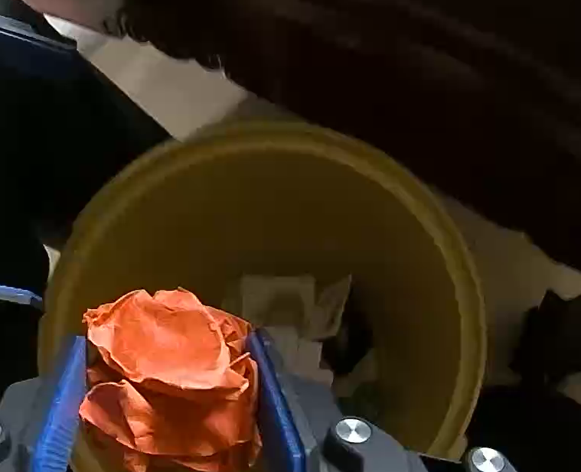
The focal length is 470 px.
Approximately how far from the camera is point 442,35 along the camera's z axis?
22.9 centimetres

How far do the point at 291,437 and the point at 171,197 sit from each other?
0.935 ft

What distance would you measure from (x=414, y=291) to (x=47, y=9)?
0.455 m

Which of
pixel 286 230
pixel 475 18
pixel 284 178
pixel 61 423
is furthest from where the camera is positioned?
pixel 286 230

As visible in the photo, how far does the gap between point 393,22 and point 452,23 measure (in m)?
0.035

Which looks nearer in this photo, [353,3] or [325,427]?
[325,427]

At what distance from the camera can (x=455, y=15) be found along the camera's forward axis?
0.215m

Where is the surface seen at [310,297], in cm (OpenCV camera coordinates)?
(2.2, 6.5, 49.5)

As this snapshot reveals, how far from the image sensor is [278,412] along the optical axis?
0.090 m

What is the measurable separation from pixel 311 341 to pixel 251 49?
282 millimetres

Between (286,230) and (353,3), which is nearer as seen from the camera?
(353,3)

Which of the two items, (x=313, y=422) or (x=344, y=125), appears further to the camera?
(x=344, y=125)

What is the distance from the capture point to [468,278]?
281 millimetres

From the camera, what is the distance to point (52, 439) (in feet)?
0.248

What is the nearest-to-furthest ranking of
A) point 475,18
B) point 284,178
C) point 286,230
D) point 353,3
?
point 475,18 < point 353,3 < point 284,178 < point 286,230

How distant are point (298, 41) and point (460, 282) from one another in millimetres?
183

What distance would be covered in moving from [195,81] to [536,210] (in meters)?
0.555

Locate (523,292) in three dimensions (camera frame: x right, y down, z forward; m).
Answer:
(0.276, 0.064, 0.496)

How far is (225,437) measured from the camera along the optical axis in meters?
0.098

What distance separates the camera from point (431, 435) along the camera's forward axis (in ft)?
0.846

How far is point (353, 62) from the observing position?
0.278m

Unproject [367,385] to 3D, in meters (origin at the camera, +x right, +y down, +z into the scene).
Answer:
(0.086, 0.153, 0.474)

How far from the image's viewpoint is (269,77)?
1.070 ft
